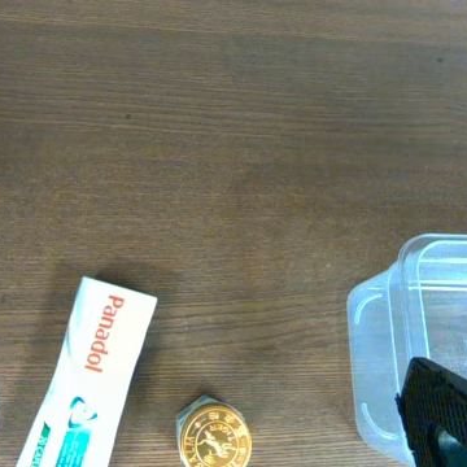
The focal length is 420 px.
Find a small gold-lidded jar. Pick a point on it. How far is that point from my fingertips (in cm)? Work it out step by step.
Where the fingertips would meet: pixel (198, 383), depth: about 9.5 cm
Small gold-lidded jar: pixel (214, 433), depth: about 22.9 cm
Ahead = object depth - fingertip depth = 22.9 - 9.5 = 13.4 cm
Right of the fingertips: about 0.7 cm
Down from the fingertips: about 7.5 cm
Total distance = sqrt(ahead^2 + right^2 + down^2) = sqrt(13.4^2 + 0.7^2 + 7.5^2) = 15.4 cm
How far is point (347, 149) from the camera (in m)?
0.355
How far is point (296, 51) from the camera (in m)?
0.382
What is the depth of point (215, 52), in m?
0.372
